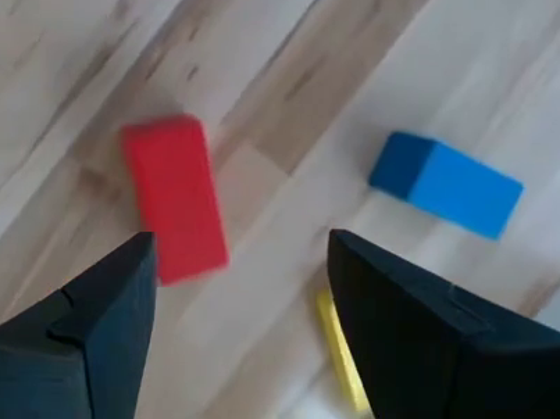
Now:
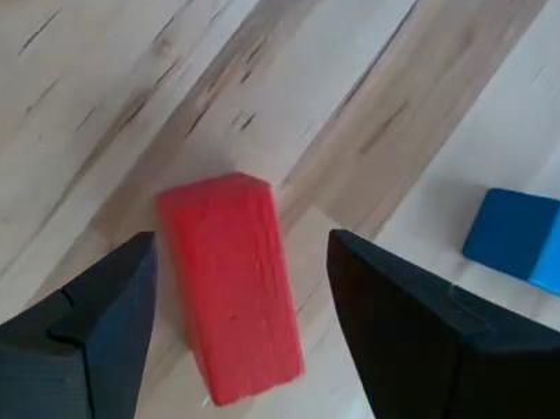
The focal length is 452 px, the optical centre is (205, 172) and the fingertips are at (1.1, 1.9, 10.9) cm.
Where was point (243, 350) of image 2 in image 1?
[182, 245]
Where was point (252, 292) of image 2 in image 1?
[192, 207]
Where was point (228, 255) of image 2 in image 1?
[175, 179]
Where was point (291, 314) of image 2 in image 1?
[219, 221]
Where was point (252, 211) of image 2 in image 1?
[195, 147]
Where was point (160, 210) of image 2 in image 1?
[122, 143]
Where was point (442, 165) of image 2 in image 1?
[353, 110]
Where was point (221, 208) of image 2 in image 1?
[171, 143]
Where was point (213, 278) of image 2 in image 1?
[161, 193]
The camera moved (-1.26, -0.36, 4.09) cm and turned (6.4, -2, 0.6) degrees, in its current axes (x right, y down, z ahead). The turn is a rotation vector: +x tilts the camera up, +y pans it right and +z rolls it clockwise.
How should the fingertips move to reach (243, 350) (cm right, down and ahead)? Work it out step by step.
In image 1: (182, 245)
Lens distortion: small
Without the rotation = (182, 245) rotated by (-6.4, 2, -0.6) degrees = (198, 298)
Shift in y = 298 - 350 = -52 px
Pixels from centre = 298 - 172 = 126 px
Depth = (focal length * move down - pixels from centre * move ahead) / shift = (452 * (-0.36) - 126 * 4.09) / (-52) = (-162.72 - 515.34) / (-52) = -678.06 / (-52) = 13.0 cm
Right of the camera = (x - centre x) * depth / focal length = (243 - 205) * 13.0 / 452 = 1.1 cm
Down from the camera = (y - centre y) * depth / focal length = (350 - 172) * 13.0 / 452 = 5.1 cm
From the fingertips = (right, down, depth) - fingertips = (1.1, 5.1, 13.0) - (1.1, 1.9, 10.9) = (0.0, 3.2, 2.1) cm
Between the fingers? no
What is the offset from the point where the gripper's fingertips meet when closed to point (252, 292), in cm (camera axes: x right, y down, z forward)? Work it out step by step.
In image 1: (192, 207)
Lens distortion: small
Without the rotation = (192, 207) rotated by (-6.4, 2, -0.6) degrees = (208, 258)
Shift in x = 208 - 252 = -44 px
Pixels from centre = 208 - 205 = 3 px
Depth = (focal length * move right - pixels from centre * move ahead) / shift = (452 * (-1.26) - 3 * 4.09) / (-44) = (-569.52 - 12.27) / (-44) = -581.79 / (-44) = 13.2 cm
Right of the camera = (x - centre x) * depth / focal length = (252 - 205) * 13.2 / 452 = 1.4 cm
Down from the camera = (y - centre y) * depth / focal length = (292 - 172) * 13.2 / 452 = 3.5 cm
From the fingertips = (right, down, depth) - fingertips = (1.4, 3.5, 13.2) - (1.1, 1.9, 10.9) = (0.3, 1.6, 2.3) cm
Between the fingers? no
